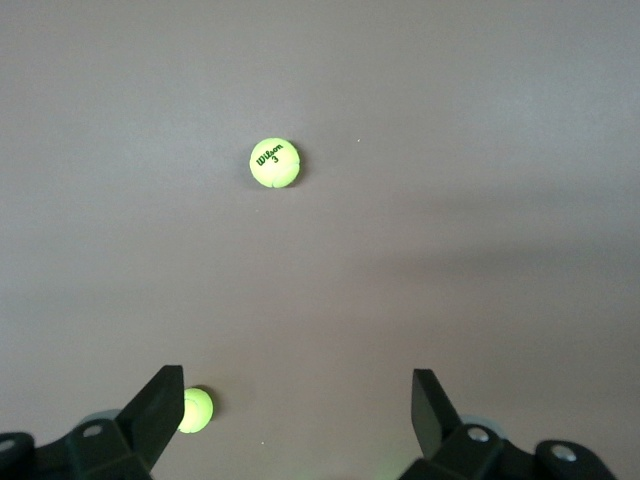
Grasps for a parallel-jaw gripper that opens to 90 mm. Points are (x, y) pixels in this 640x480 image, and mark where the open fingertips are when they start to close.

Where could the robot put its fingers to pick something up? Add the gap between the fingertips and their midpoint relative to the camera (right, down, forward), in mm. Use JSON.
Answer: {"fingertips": [[274, 194], [277, 131]], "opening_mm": 86, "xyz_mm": [-66, -113, 541]}

